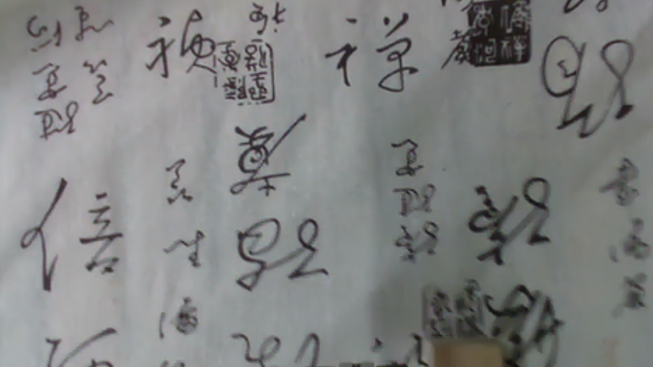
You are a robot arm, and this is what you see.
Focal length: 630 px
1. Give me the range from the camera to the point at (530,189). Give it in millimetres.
291
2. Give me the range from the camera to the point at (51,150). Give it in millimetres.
306
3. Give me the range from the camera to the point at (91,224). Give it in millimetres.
301
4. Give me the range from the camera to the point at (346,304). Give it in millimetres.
289
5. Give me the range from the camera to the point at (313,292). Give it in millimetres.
290
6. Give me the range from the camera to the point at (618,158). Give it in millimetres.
291
